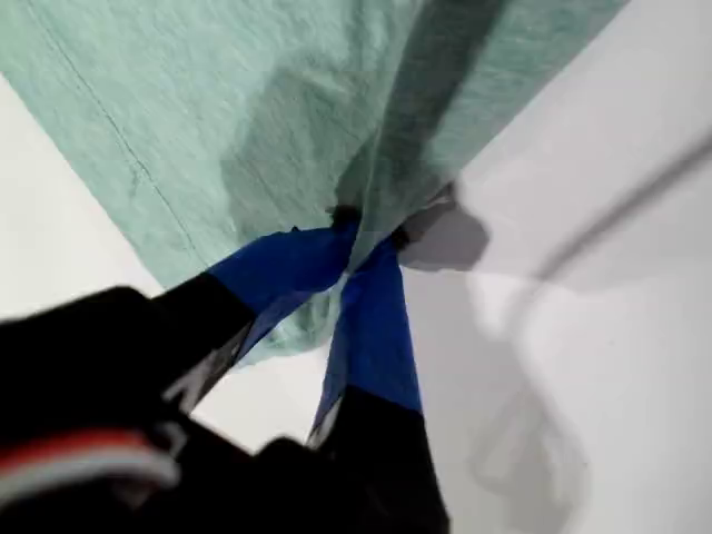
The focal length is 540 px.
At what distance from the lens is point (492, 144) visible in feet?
0.434

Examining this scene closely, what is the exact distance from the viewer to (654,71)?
11.0cm

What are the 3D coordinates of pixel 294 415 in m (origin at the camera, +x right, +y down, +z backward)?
(-0.024, 0.062, -0.228)

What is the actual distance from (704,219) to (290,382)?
0.492 feet

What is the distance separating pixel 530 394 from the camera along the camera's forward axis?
0.173 m

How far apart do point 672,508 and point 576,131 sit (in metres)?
0.134

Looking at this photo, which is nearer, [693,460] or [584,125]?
[584,125]

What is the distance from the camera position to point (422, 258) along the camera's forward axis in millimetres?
160

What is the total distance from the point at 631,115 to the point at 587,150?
0.011 m

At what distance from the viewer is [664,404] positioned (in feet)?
0.512

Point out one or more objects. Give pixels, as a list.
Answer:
- t-shirt (224, 90)

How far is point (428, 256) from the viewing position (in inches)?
6.23

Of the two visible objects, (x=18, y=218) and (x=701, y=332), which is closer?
(x=701, y=332)

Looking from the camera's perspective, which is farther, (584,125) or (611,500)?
(611,500)

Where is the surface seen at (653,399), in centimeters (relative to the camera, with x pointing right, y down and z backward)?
(8.5, 3.8, -15.6)

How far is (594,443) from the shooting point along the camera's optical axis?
0.574 ft

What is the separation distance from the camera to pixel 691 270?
5.15 inches

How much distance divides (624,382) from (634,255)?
0.043 meters
